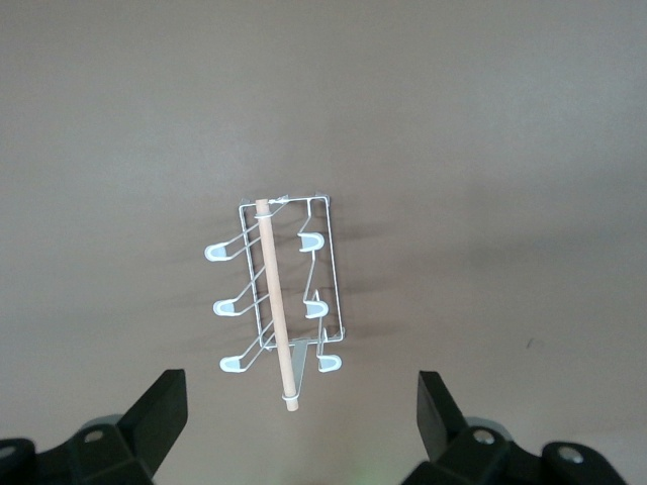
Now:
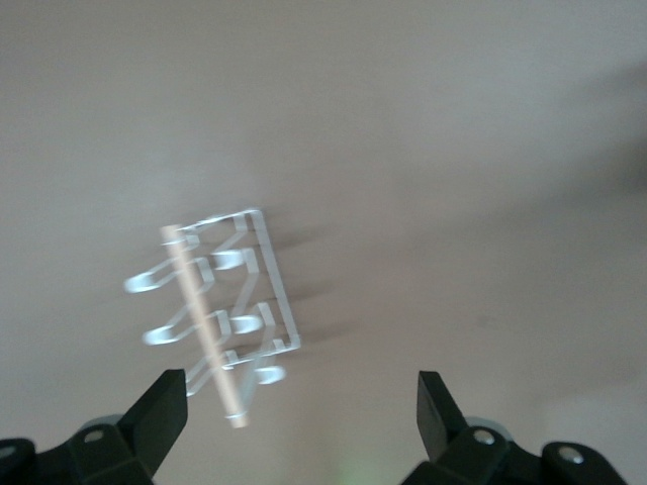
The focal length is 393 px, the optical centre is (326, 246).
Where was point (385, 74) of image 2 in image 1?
[478, 82]
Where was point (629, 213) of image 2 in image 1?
out of view
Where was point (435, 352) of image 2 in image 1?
[477, 366]
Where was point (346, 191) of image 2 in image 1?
[418, 193]
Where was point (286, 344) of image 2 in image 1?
[330, 335]
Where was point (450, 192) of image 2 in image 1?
[521, 210]
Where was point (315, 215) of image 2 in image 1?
[384, 212]
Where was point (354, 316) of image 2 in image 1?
[403, 318]
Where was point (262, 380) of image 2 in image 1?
[321, 367]
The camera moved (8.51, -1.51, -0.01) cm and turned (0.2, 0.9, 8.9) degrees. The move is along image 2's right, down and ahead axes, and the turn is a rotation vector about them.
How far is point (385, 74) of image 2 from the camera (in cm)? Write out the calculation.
Same point in image 1: (478, 82)
Lens distortion: small
With the camera's turn undone = (478, 82) rotated by (-0.2, -0.9, -8.9) degrees = (444, 64)
Disparity in x = 444 − 385 = 59 px
Pixels from centre = 444 − 326 = 118 px
Depth = (focal length × move right − pixels from centre × move ahead) / disparity = (393 × 8.51 − 118 × (-0.01)) / 59 = (3344.43 − (-1.18)) / 59 = 3345.61 / 59 = 56.7 cm
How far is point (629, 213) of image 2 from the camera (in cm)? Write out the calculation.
Same point in image 1: out of view, so can't triangulate
Estimated depth ≈ 59.9 cm
